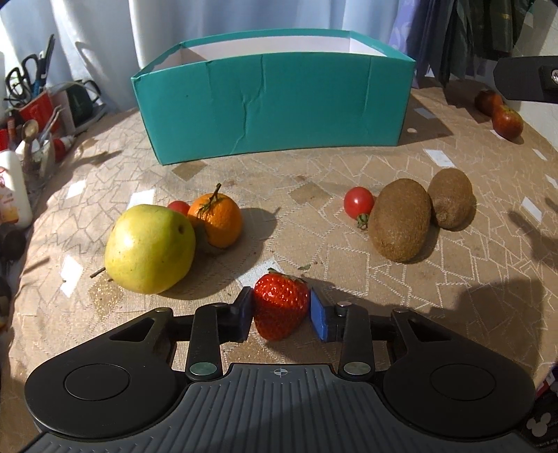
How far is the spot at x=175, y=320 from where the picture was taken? 91 mm.
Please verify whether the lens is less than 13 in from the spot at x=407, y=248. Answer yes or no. Yes.
